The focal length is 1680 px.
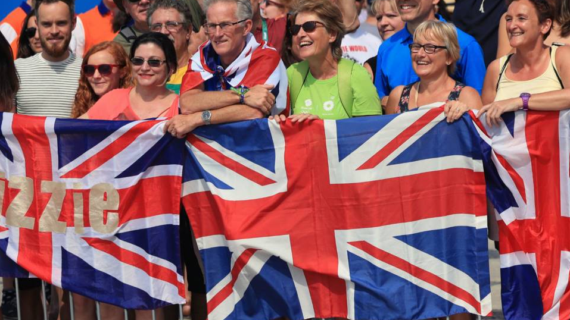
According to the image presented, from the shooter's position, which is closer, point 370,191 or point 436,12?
point 370,191

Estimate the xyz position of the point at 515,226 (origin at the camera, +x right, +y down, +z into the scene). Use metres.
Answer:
(1.31, 0.38, 9.58)

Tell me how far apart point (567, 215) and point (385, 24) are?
5.62m

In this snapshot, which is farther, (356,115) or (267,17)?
(267,17)

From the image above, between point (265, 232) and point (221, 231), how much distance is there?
1.04 feet

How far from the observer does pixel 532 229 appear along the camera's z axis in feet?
31.2

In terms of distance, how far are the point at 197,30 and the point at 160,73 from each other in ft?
11.1

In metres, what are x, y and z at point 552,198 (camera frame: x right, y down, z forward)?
(1.50, 0.22, 9.45)

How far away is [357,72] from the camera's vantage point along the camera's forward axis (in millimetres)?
10720

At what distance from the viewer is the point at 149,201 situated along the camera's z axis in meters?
10.2

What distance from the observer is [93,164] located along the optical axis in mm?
10273

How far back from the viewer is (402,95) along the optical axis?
10.7m

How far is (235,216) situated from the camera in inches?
388

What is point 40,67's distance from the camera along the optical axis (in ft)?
42.3

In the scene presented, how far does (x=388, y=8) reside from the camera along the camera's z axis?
48.5ft

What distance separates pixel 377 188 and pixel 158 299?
1.61m

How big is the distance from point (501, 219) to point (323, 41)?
1.93 metres

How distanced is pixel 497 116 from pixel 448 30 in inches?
50.6

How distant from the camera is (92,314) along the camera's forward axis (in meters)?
10.8

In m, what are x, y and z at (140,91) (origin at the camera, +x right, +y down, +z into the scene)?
(-0.96, -0.45, 11.10)

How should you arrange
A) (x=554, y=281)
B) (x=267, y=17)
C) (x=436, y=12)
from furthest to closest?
1. (x=267, y=17)
2. (x=436, y=12)
3. (x=554, y=281)

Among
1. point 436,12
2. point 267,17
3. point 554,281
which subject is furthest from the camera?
point 267,17
